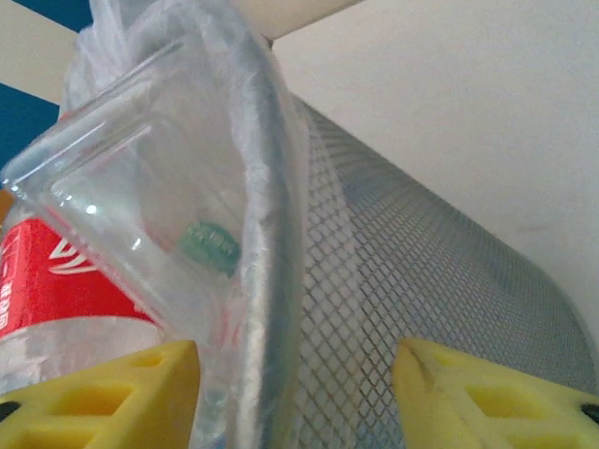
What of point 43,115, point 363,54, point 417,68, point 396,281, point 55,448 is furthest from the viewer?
point 43,115

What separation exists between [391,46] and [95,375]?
1.579 feet

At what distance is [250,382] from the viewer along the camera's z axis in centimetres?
7.5

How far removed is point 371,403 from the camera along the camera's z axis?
97 millimetres

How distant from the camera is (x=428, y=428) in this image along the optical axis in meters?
0.076

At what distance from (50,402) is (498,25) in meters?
0.434

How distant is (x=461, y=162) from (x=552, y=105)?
0.263 ft

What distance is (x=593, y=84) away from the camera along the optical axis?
0.980ft

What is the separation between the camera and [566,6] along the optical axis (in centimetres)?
32.7

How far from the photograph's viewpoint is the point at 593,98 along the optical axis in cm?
29.6

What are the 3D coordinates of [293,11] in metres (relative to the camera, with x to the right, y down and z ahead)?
(-0.009, -0.332, 0.623)

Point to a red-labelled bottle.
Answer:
[46,279]

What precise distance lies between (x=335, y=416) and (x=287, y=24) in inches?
26.90

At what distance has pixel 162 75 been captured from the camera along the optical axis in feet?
0.412

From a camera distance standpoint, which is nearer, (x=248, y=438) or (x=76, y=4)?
(x=248, y=438)

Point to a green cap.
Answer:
(210,244)

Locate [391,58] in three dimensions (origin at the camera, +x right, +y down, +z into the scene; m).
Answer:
(0.106, -0.191, 0.463)

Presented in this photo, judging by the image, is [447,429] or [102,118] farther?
[102,118]

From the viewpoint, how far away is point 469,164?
0.357 m
